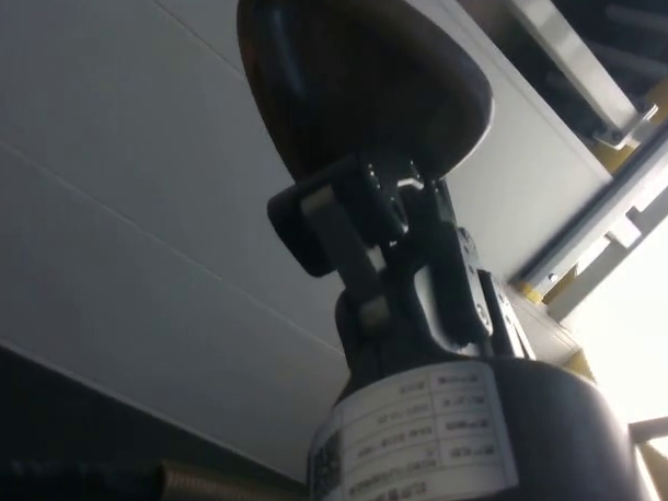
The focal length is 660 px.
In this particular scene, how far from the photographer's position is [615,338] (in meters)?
1.968

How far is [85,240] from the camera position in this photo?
4.635ft

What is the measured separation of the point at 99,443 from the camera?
4.734 ft

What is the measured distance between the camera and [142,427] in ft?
5.140

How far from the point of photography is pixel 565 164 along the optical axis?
5.646 feet

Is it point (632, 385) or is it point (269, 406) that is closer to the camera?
point (269, 406)

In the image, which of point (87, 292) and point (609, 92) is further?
point (609, 92)

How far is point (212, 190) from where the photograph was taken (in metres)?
1.428

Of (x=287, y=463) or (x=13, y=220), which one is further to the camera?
(x=287, y=463)

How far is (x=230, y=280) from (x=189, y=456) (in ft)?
1.432

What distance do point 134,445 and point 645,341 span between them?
56.41 inches

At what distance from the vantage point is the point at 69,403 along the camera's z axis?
1486 millimetres

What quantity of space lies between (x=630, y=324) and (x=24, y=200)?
1635mm

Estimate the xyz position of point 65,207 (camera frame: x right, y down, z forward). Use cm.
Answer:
(-55.1, -8.9, 137.3)

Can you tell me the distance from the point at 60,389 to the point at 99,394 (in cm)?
10.1

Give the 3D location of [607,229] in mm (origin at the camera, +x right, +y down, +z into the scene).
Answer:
(727, -57, 1793)

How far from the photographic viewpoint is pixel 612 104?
2.190 metres

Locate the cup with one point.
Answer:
[361,73]
